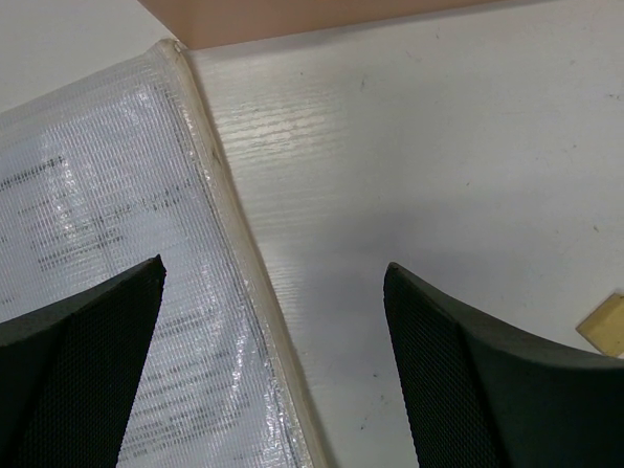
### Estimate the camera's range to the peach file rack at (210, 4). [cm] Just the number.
19.4

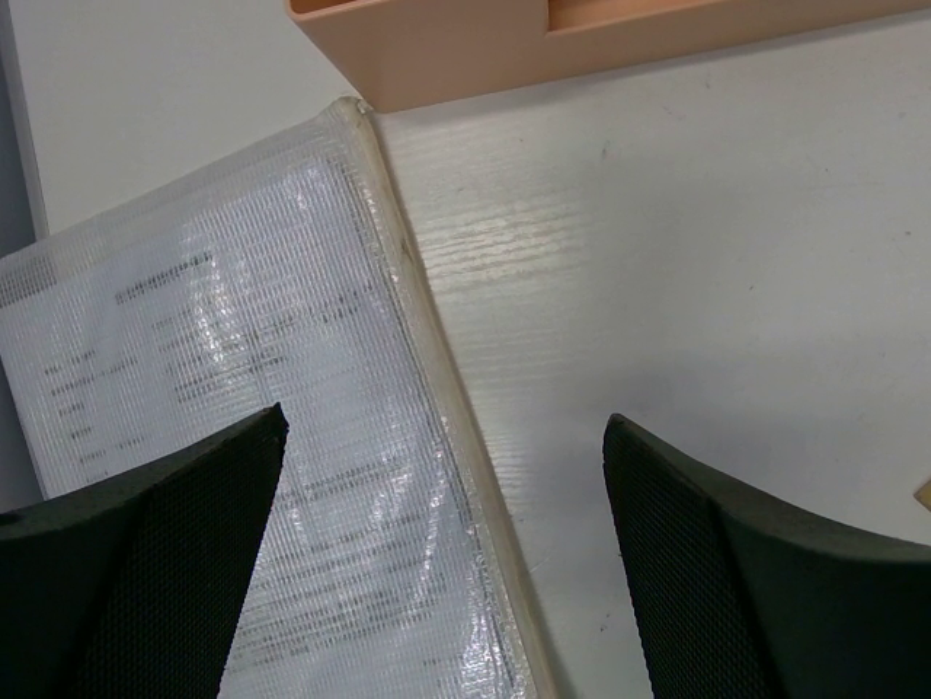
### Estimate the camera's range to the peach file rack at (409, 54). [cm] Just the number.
21.5

